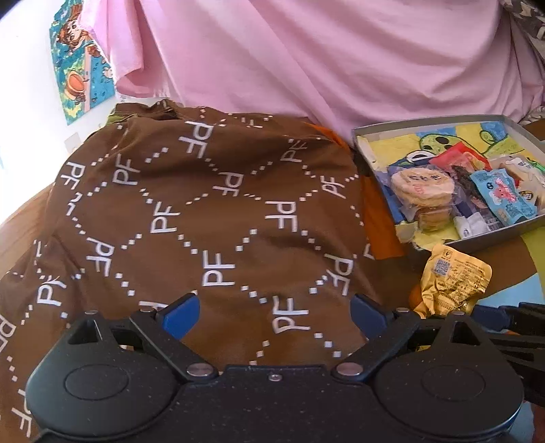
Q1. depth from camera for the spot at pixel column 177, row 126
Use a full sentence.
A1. The camera depth at the spot at pixel column 177, row 126 is 20.2 cm.

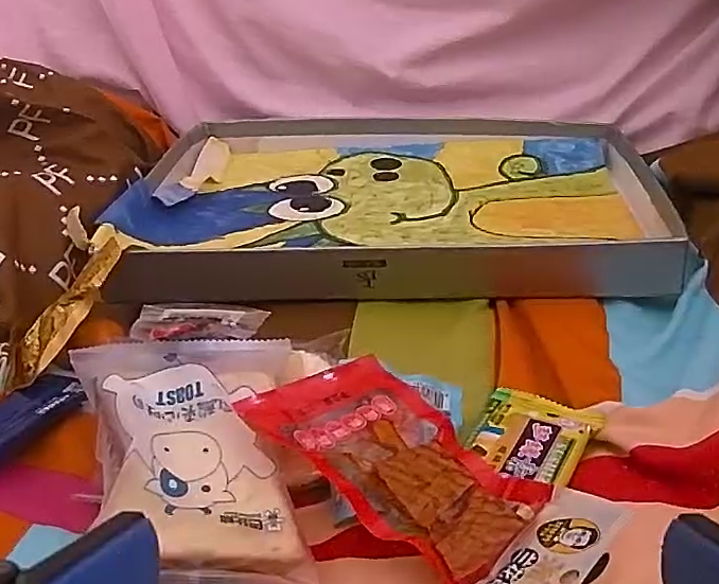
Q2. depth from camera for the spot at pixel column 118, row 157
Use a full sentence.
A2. The camera depth at the spot at pixel column 118, row 157 is 56.3 cm.

